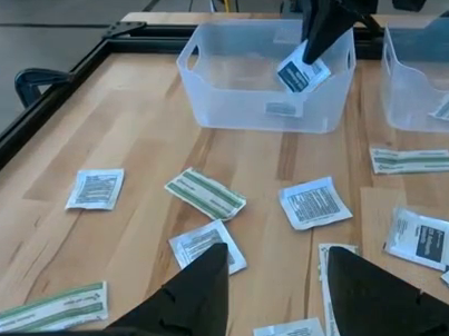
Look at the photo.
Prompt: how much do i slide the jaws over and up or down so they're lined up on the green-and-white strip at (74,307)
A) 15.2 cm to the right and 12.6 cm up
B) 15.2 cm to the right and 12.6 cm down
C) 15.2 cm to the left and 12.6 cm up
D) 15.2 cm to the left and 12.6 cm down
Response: D

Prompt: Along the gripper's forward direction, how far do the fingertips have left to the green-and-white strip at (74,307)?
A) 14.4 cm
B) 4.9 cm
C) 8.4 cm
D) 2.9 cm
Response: A

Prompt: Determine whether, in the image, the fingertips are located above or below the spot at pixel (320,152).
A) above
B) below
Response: B

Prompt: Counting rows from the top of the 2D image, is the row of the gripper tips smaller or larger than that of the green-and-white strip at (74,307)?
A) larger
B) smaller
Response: B

